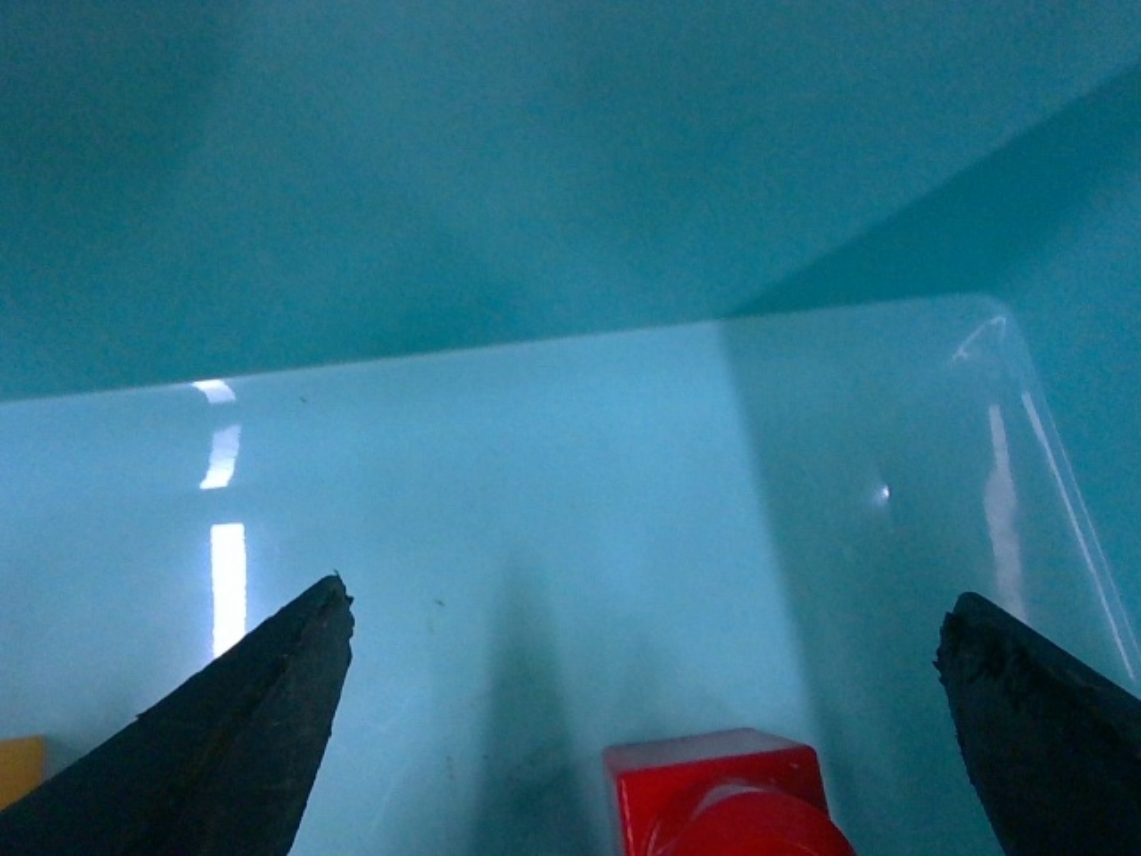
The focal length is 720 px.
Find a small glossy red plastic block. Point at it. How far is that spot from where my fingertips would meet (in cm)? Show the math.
Where the fingertips would meet: at (644, 607), depth ≈ 10.1 cm
Small glossy red plastic block: at (726, 792), depth ≈ 9.8 cm
Ahead = object depth − fingertip depth = 9.8 − 10.1 = -0.3 cm
Right of the fingertips ≈ 1.1 cm
Down from the fingertips ≈ 2.5 cm
Total distance = √(ahead² + right² + down²) = √((-0.3)² + 1.1² + 2.5²) = 2.7 cm
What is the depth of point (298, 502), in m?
0.15
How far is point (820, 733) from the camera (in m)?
0.14
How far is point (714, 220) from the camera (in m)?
0.14
